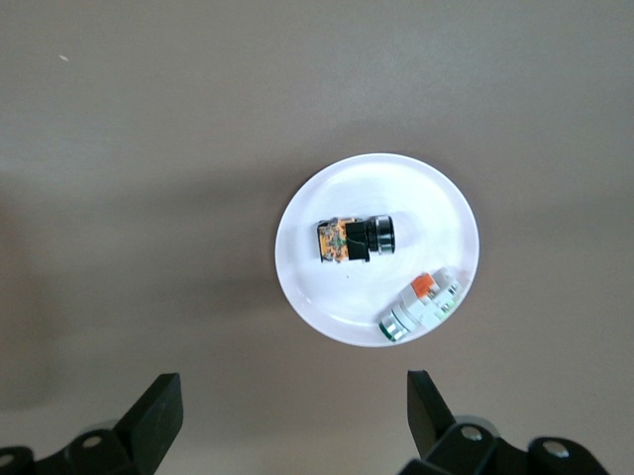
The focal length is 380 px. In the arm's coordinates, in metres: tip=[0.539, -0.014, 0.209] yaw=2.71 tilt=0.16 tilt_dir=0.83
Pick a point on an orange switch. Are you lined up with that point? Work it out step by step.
Orange switch: at (353, 238)
Spot straight below the gripper: (315, 244)
Offset right in the image ~ 0.034 m
Offset up in the image ~ 0.013 m
Image right, in the arm's axes = (cos(yaw), sin(yaw)) = (cos(2.71), sin(2.71)) = (-0.908, 0.418)
Image up, in the arm's axes = (-sin(yaw), cos(yaw)) = (-0.418, -0.908)
Move = offset right * image right + offset up * image up = 0.034 * (-0.908, 0.418) + 0.013 * (-0.418, -0.908) = (-0.036, 0.002) m
Target = tip + move = (0.539, -0.014) + (-0.036, 0.002) = (0.503, -0.012) m
Distance to move = sqrt((-0.036)**2 + 0.002**2) = 0.036 m
Lined up (within 0.02 m)? 0.036 >= 0.02, so no
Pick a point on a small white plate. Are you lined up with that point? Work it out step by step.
Small white plate: at (415, 198)
Spot straight below the gripper: (315, 244)
Offset right in the image ~ 0.091 m
Offset up in the image ~ 0.043 m
Image right, in the arm's axes = (cos(yaw), sin(yaw)) = (cos(2.71), sin(2.71)) = (-0.908, 0.418)
Image up, in the arm's axes = (-sin(yaw), cos(yaw)) = (-0.418, -0.908)
Move = offset right * image right + offset up * image up = 0.091 * (-0.908, 0.418) + 0.043 * (-0.418, -0.908) = (-0.101, -0.001) m
Target = tip + move = (0.539, -0.014) + (-0.101, -0.001) = (0.438, -0.015) m
Distance to move = sqrt((-0.101)**2 + (-0.001)**2) = 0.101 m
Lined up (within 0.02 m)? 0.101 >= 0.02, so no
